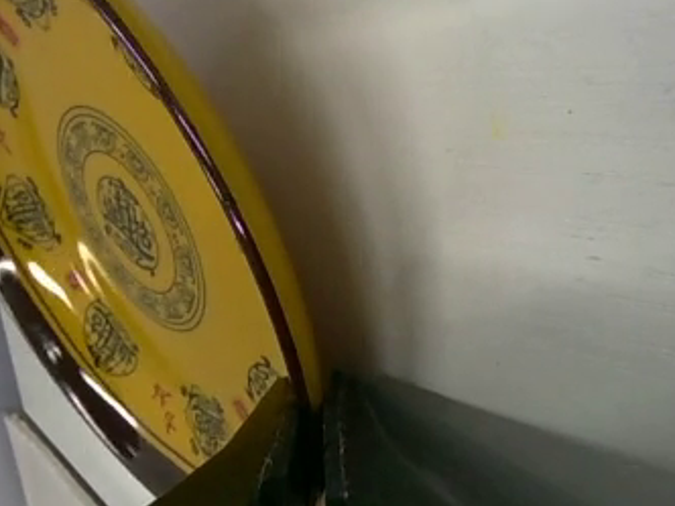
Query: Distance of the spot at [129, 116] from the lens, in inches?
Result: 6.2 inches
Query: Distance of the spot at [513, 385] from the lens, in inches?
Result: 4.3 inches
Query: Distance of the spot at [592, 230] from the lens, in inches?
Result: 3.6 inches
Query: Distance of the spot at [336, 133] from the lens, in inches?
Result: 5.1 inches
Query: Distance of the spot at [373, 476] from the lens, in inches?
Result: 3.8 inches
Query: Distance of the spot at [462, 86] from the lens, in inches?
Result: 4.1 inches
